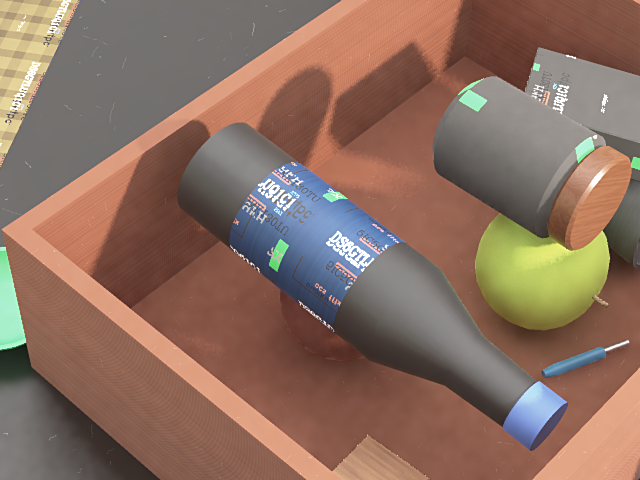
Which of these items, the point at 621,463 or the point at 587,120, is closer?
the point at 621,463

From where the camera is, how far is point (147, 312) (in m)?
0.82

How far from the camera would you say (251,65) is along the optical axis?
0.80 m

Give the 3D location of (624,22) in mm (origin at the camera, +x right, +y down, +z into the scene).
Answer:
(191, -137, 860)

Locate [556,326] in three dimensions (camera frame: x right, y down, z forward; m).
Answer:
(0.137, 0.050, 0.793)

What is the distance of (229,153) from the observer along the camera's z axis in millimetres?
725

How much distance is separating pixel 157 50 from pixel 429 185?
23.0 cm

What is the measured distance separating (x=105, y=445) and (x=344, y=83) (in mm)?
276

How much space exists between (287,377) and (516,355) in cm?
13.6

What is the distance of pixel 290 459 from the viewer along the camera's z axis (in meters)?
0.62

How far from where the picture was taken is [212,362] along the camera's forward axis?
2.619ft

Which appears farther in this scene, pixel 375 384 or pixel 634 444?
pixel 375 384

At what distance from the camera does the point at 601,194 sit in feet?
2.38

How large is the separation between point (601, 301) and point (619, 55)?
18.3 cm

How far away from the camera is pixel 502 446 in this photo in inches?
30.15

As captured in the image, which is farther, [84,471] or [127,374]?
[84,471]

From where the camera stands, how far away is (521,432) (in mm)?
665
